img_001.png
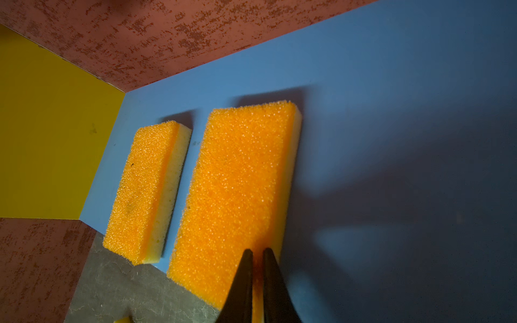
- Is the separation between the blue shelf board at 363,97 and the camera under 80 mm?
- no
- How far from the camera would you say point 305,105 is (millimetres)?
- around 128 mm
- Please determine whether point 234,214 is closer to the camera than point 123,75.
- yes
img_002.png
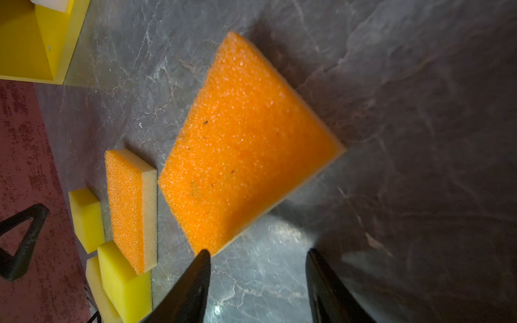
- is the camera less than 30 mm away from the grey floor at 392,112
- no
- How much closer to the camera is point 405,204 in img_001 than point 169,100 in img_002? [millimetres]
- 64 mm
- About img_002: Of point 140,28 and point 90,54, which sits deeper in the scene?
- point 90,54
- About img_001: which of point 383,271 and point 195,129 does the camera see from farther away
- point 195,129
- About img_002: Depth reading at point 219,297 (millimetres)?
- around 154 mm
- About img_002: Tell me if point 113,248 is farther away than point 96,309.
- no
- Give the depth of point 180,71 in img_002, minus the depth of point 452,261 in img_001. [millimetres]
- 63 mm
